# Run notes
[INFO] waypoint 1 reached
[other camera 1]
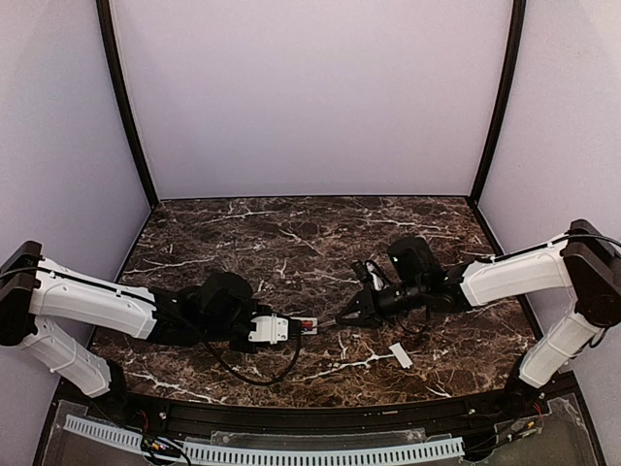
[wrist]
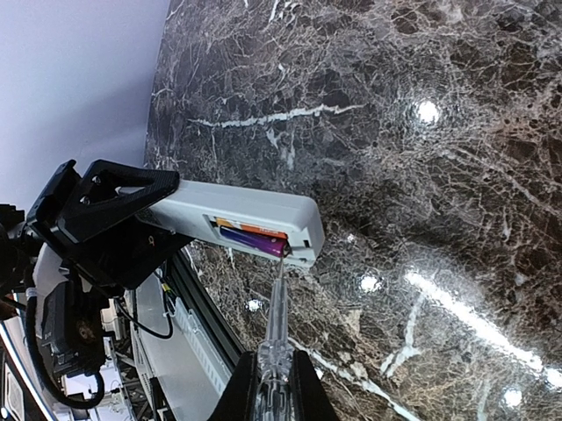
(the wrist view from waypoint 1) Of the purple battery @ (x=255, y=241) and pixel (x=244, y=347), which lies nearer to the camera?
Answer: The purple battery @ (x=255, y=241).
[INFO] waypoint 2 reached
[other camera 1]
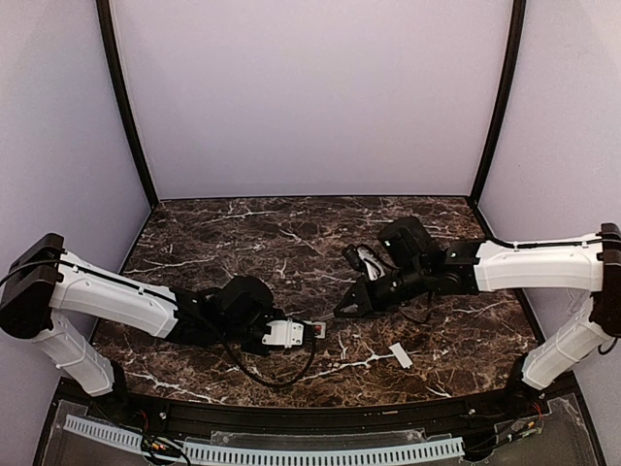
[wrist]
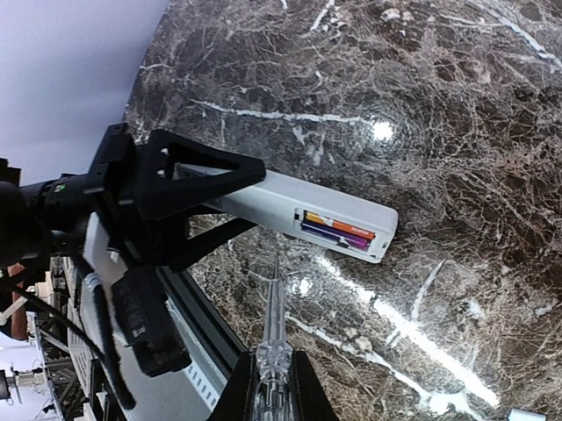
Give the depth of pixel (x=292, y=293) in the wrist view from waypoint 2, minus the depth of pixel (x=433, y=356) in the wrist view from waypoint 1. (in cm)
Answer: 12.1 centimeters.
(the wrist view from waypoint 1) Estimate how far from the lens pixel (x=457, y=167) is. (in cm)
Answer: Roughly 11.6 centimeters.
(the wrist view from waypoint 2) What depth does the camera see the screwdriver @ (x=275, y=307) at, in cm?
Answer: Roughly 11.2 centimeters.
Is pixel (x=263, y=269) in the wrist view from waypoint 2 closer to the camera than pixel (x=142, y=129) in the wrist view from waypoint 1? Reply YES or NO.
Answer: YES.
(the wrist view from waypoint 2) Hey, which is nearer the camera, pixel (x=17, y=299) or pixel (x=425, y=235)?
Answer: Pixel (x=425, y=235).
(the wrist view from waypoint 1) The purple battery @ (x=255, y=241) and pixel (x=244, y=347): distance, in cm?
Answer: Roughly 17.7 centimeters.
